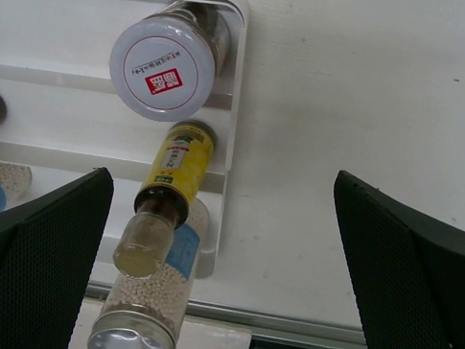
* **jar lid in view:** yes
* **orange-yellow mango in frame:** no
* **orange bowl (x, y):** orange bowl not found
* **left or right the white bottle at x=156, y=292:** left
